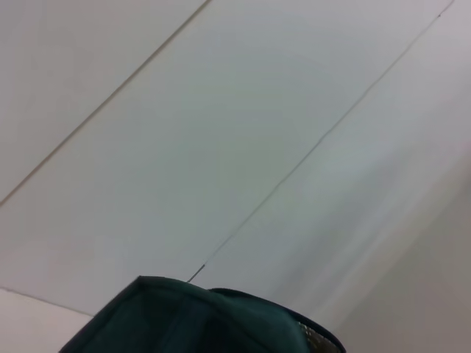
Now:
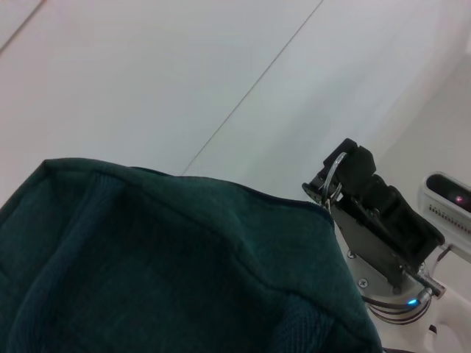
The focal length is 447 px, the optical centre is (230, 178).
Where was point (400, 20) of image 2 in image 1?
[440, 112]
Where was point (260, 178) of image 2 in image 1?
[292, 257]
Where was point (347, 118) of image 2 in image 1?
[383, 202]
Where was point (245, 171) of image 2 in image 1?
[278, 250]
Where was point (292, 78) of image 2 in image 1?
[331, 163]
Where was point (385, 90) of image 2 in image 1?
[422, 175]
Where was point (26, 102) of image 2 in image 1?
[83, 182]
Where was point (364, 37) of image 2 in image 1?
[404, 127]
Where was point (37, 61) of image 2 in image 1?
[98, 146]
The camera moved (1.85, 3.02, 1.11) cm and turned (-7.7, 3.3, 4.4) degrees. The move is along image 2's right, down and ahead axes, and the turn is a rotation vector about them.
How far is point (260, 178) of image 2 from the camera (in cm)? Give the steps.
In image 1: (292, 257)
Lens distortion: small
With the camera's turn undone = (292, 257) rotated by (7.7, -3.3, -4.4) degrees = (269, 192)
Disparity in y = 192 - 178 = 14 px
Pixels from centre = 192 - 178 = 14 px
Depth = (focal length * move down - pixels from centre * move ahead) / disparity = (447 * 3.02 - 14 * 1.11) / 14 = (1349.94 - 15.54) / 14 = 1334.4 / 14 = 95.3 cm
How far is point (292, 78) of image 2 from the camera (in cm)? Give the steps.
In image 1: (331, 163)
Lens distortion: small
With the camera's turn undone = (331, 163) rotated by (7.7, -3.3, -4.4) degrees = (302, 96)
Disparity in y = 96 - 78 = 18 px
Pixels from centre = 96 - 178 = -82 px
Depth = (focal length * move down - pixels from centre * move ahead) / disparity = (447 * 3.02 - (-82) * 1.11) / 18 = (1349.94 - (-91.02)) / 18 = 1440.96 / 18 = 80.1 cm
